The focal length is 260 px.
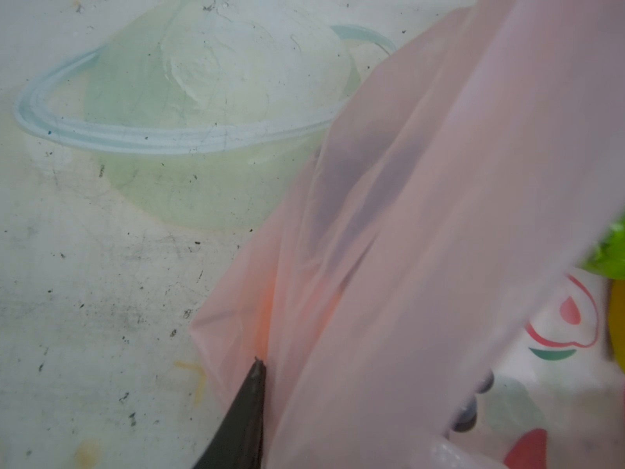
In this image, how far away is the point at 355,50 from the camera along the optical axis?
0.690ft

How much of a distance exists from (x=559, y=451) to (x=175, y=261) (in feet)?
0.773

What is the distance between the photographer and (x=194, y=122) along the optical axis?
0.179 m

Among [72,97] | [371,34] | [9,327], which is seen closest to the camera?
[9,327]

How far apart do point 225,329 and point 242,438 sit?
91 mm

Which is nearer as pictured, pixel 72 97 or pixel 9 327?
pixel 9 327

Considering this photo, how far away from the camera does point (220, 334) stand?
146 mm

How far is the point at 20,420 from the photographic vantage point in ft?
0.423

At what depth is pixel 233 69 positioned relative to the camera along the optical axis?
0.194 meters

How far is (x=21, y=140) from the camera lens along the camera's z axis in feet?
0.536

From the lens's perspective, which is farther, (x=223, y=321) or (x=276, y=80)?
(x=276, y=80)

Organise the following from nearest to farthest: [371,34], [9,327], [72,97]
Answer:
1. [9,327]
2. [72,97]
3. [371,34]

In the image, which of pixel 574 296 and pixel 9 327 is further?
pixel 574 296

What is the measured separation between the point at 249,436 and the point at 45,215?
0.600 feet

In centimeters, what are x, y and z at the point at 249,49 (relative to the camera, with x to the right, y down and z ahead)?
(-4.9, -13.5, 20.0)

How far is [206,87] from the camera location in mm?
188

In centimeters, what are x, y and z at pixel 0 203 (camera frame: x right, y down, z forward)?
(-19.2, -1.8, 15.3)

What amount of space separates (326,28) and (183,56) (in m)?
0.116

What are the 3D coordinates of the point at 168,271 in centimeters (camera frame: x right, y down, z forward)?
(-8.6, 2.0, 15.4)

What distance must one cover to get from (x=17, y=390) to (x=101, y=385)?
42 mm

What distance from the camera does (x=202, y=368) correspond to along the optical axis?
14.4 cm

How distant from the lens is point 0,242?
0.484 ft

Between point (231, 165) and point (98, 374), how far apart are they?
0.435ft
